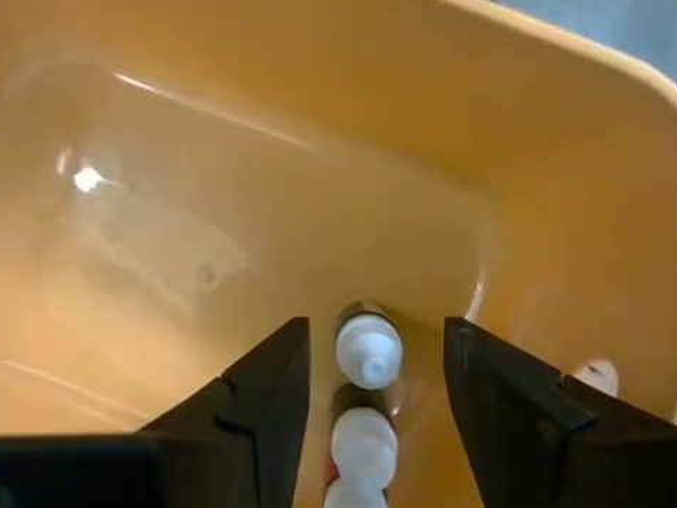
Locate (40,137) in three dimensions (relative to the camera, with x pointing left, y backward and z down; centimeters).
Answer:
(9.8, -15.2, -3.9)

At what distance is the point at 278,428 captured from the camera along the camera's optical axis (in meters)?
0.072

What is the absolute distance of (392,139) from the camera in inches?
5.67

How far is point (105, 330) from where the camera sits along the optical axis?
6.06 inches

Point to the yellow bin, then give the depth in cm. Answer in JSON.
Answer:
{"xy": [560, 154], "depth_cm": 11.0}

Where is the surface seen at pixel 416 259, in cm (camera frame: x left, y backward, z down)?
(-2.5, -15.2, 0.2)

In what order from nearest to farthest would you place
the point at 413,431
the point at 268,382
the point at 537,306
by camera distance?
1. the point at 268,382
2. the point at 537,306
3. the point at 413,431

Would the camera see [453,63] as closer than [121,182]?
Yes

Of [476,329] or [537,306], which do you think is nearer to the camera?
[476,329]

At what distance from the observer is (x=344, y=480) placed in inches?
4.80

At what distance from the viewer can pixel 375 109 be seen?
0.130 meters

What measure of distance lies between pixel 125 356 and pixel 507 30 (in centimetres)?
14.4

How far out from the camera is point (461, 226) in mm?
151

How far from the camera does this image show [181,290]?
0.503 feet

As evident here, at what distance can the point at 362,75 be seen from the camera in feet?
0.372

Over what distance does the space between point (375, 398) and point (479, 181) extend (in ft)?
0.246

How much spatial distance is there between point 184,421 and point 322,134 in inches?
4.26

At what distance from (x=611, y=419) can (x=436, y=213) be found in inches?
3.84
